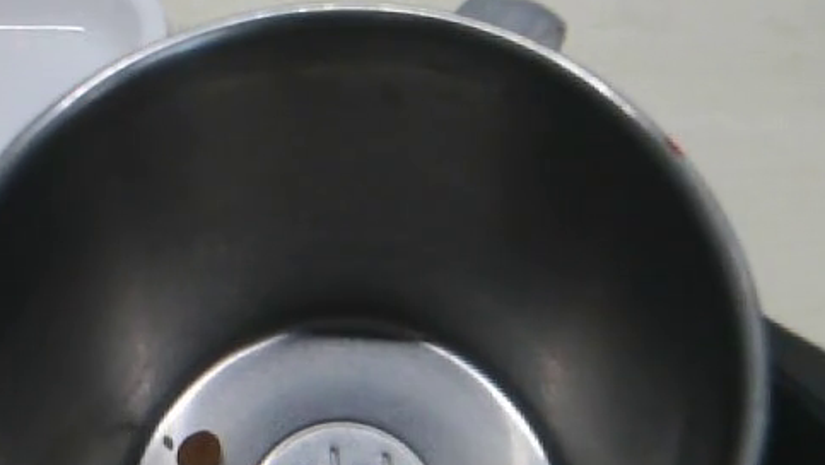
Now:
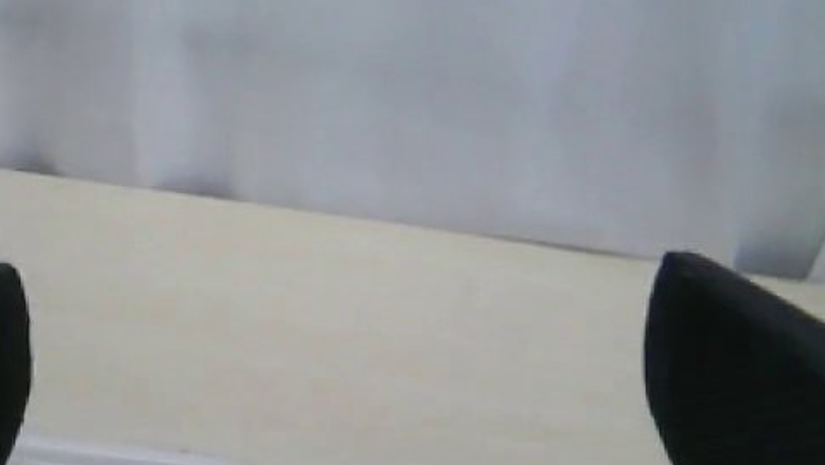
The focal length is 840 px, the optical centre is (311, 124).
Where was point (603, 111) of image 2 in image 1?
out of view
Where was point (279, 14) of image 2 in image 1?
out of view
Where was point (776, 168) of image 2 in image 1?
out of view
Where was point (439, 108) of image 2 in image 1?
out of view
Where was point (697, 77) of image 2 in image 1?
out of view
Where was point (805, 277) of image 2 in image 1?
out of view
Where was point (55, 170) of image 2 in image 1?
out of view
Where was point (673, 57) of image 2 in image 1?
out of view
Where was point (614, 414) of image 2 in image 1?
out of view
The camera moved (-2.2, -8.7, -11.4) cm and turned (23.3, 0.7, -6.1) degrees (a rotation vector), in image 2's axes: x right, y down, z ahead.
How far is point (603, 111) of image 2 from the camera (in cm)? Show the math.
Match in image 1: out of view, so can't triangulate
Depth by eye ≈ 55.4 cm
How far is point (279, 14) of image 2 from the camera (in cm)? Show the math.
Match in image 1: out of view, so can't triangulate
Depth by eye ≈ 54.8 cm
